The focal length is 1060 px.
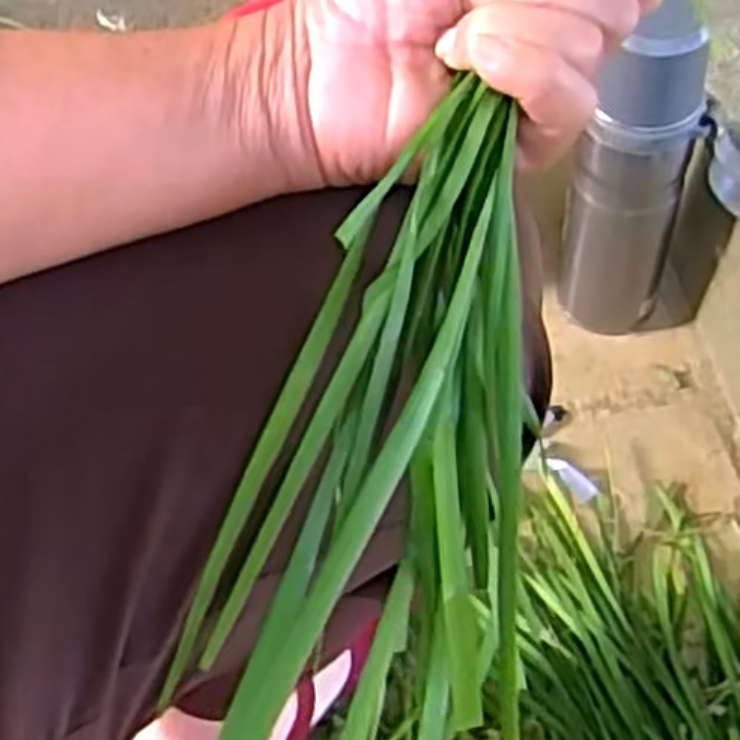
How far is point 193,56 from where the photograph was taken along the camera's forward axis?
0.299 meters

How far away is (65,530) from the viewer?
0.316m

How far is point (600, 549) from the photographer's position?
2.445 feet

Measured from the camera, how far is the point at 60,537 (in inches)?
12.42

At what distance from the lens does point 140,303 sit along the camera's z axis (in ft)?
1.012

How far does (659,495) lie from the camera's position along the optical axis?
0.768 meters

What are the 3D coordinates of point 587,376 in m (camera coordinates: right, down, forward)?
(0.167, 0.004, 0.827)

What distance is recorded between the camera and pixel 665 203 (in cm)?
72.5

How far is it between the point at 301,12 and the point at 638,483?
54.7 cm

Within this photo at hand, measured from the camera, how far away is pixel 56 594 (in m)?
0.317

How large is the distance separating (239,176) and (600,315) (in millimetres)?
586

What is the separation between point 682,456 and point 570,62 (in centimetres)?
55.2

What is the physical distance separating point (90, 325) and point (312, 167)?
0.261 feet

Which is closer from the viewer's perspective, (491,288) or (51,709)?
(491,288)

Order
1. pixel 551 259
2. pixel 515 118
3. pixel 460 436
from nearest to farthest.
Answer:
pixel 460 436, pixel 515 118, pixel 551 259

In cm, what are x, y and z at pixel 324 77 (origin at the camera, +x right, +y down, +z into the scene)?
(-1.3, -8.6, 30.4)

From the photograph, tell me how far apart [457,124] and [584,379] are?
22.23 inches

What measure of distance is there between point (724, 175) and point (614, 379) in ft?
0.626

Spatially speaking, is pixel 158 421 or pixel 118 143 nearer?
pixel 118 143

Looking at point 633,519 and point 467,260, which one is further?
point 633,519

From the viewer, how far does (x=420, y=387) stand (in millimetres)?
254

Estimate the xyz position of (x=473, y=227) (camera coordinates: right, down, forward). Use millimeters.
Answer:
(27, -37, 274)

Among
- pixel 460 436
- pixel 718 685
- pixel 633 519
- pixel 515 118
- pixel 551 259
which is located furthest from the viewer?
pixel 551 259
